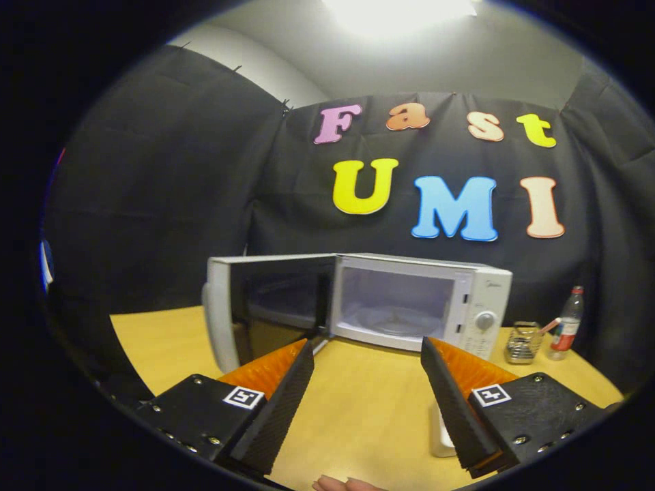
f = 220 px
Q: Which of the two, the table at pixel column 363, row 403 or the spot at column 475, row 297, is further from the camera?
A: the spot at column 475, row 297
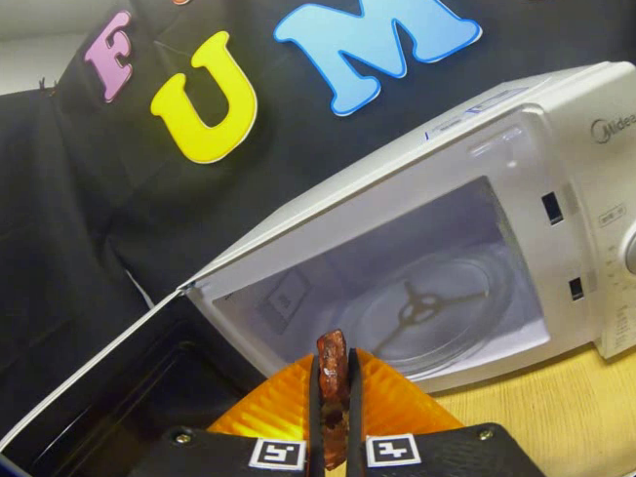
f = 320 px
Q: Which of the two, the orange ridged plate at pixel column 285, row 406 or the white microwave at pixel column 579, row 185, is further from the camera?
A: the white microwave
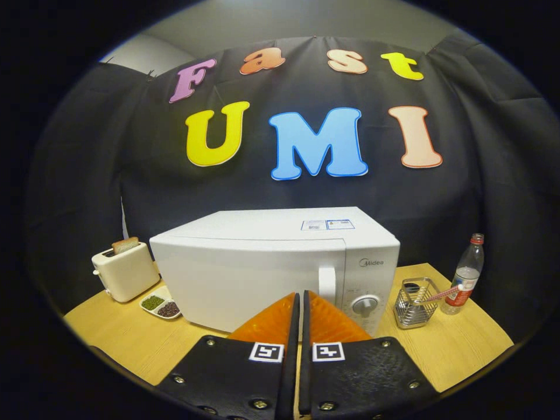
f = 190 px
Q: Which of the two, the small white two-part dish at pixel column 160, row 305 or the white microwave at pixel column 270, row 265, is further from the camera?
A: the small white two-part dish
